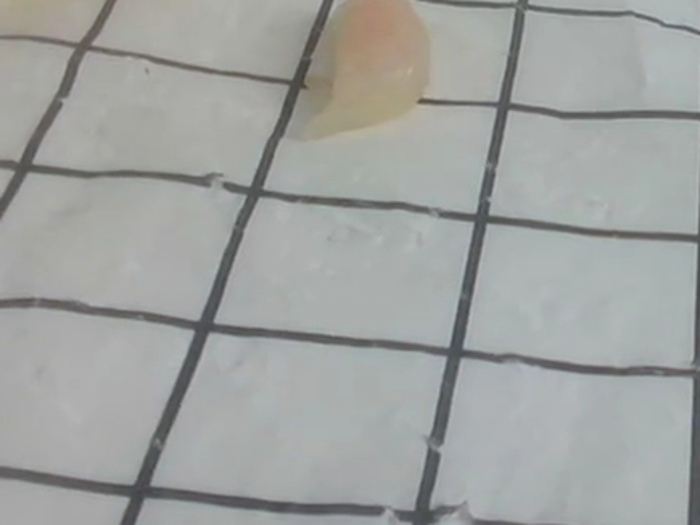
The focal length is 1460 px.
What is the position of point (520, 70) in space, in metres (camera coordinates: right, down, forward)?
(0.042, -0.048, 0.361)

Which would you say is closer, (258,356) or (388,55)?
(258,356)

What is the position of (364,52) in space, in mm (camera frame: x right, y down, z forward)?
(3, -48, 342)

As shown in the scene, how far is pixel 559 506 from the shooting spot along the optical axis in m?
0.262

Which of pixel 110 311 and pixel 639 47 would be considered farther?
pixel 639 47

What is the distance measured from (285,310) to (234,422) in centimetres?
3.0

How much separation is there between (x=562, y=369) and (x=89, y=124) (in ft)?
0.414

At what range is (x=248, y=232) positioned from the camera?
1.043ft

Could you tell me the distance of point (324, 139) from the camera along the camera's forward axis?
1.118 ft

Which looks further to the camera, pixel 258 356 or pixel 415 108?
pixel 415 108

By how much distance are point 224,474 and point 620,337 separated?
8.2 centimetres

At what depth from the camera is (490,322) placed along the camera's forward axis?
0.297 metres

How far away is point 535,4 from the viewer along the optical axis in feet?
1.252

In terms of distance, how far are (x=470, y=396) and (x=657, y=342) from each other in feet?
0.134

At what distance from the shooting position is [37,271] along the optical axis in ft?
1.020

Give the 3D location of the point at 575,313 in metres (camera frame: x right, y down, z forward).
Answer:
(0.046, 0.010, 0.298)

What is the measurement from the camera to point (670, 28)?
37.4 cm

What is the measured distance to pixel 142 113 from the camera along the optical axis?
0.349m

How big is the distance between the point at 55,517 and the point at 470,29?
0.169m

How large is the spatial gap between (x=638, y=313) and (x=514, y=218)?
0.125 feet

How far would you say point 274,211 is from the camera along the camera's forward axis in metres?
0.323
